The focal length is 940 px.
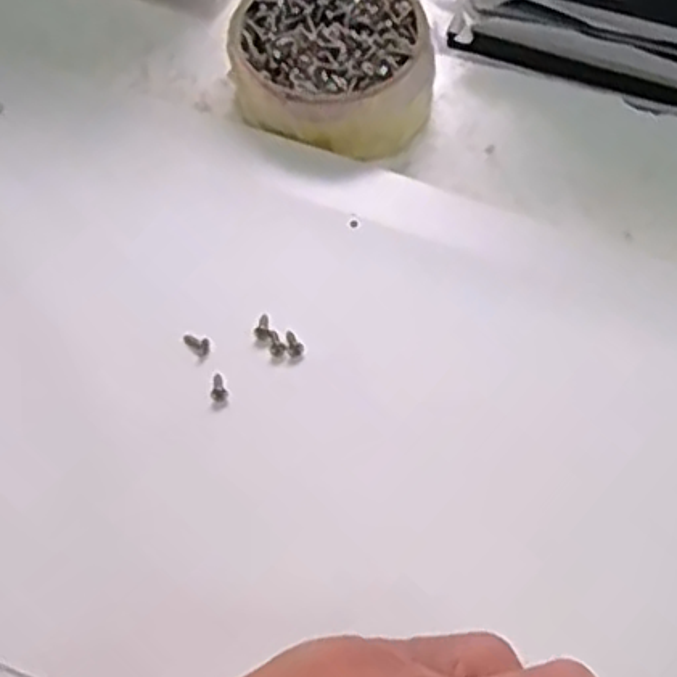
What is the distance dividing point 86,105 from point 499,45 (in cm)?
18.9

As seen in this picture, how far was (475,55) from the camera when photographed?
454 millimetres

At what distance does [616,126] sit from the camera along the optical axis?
1.400ft

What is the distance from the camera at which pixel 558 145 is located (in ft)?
1.38

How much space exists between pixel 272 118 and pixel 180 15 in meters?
0.11

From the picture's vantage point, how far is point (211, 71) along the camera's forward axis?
446 mm

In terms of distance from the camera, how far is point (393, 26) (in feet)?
1.33

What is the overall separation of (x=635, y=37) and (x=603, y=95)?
0.03 meters

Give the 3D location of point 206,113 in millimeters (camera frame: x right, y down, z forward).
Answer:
(-58, -100, 433)

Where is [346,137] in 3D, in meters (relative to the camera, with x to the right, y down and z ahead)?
(0.004, -0.084, 0.399)

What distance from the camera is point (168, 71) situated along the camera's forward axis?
450 millimetres

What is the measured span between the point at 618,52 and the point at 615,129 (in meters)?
0.03

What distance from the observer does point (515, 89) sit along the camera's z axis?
438mm

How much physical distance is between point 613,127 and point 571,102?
0.02 m

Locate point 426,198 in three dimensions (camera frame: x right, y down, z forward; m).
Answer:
(0.038, -0.059, 0.397)

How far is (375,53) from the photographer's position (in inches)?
15.62

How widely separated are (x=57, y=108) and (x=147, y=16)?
0.265ft

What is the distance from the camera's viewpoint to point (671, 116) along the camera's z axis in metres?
0.42
